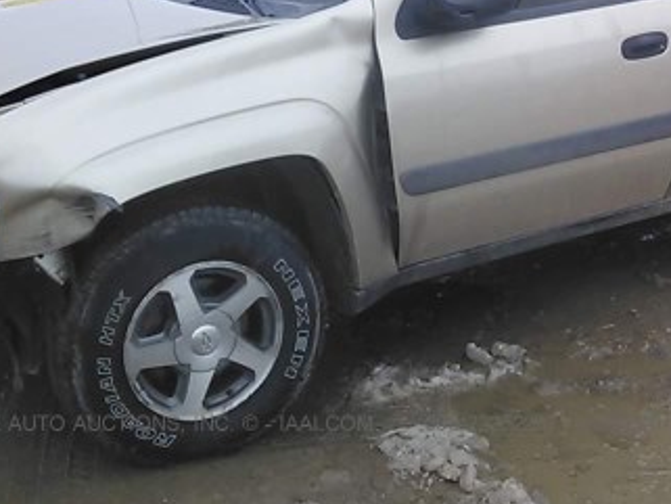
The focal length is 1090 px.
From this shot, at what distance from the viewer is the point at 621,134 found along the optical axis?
146 inches

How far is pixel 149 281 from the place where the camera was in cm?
304

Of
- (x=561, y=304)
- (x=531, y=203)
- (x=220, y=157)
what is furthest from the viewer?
(x=561, y=304)

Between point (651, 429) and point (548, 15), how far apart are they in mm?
1379

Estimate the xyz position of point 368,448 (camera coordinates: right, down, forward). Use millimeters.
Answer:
(105, 600, 3393)

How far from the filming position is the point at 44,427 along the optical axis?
356cm

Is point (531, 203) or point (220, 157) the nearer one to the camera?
point (220, 157)

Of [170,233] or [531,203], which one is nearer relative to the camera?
[170,233]

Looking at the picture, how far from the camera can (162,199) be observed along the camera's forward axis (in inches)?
121

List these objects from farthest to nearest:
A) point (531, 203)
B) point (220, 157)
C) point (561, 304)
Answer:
point (561, 304) > point (531, 203) > point (220, 157)

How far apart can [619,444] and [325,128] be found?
134 cm

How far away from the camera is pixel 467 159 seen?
133 inches

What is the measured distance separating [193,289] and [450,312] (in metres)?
1.40

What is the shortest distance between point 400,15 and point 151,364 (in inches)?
49.5

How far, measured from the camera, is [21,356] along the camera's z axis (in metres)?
3.23

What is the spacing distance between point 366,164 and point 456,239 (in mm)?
455

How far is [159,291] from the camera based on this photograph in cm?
307

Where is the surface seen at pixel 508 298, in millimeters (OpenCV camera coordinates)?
(697, 184, 4357)

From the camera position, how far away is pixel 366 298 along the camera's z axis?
11.2ft

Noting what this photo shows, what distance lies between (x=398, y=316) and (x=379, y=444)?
909 mm

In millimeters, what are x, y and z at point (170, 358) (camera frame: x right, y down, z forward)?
(-467, 300, 3166)

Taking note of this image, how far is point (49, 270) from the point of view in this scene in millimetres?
2956

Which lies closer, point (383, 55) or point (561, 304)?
point (383, 55)
